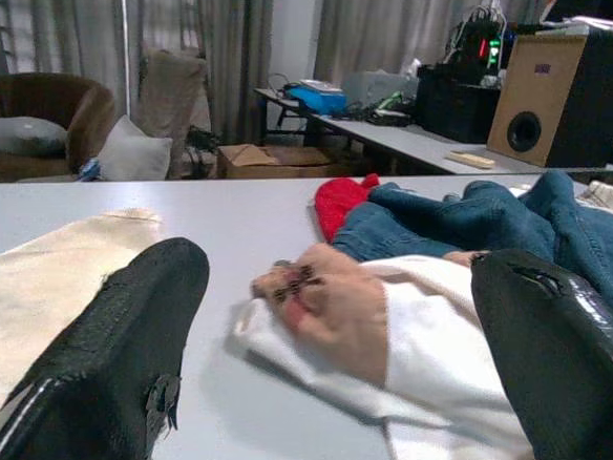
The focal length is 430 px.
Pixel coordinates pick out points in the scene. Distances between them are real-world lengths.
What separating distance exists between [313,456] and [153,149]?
1.146 m

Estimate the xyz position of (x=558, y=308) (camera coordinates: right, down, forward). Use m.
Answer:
(0.042, 0.013, 0.071)

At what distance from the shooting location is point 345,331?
28.8 cm

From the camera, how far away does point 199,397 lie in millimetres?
297

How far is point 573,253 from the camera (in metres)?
0.383

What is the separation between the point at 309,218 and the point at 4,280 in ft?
1.230

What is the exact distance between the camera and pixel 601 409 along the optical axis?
0.062 m

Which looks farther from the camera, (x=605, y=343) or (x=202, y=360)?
(x=202, y=360)

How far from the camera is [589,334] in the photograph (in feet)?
0.214

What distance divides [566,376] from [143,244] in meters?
0.427

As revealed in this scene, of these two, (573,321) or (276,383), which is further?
(276,383)

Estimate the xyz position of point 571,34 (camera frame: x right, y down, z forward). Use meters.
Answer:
(0.632, -0.467, 1.017)

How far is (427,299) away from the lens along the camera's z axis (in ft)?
1.028

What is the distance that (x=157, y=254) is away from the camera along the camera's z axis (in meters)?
0.086

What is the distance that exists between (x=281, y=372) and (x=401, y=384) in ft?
0.316

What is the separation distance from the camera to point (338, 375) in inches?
11.42

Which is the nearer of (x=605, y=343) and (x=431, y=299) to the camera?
(x=605, y=343)
